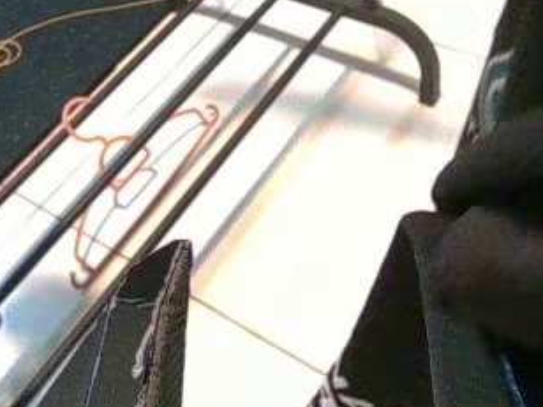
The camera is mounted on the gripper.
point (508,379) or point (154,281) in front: point (508,379)
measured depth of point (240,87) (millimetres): 1058
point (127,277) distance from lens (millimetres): 97
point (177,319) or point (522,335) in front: point (522,335)
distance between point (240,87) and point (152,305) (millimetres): 986
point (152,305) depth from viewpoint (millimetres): 90
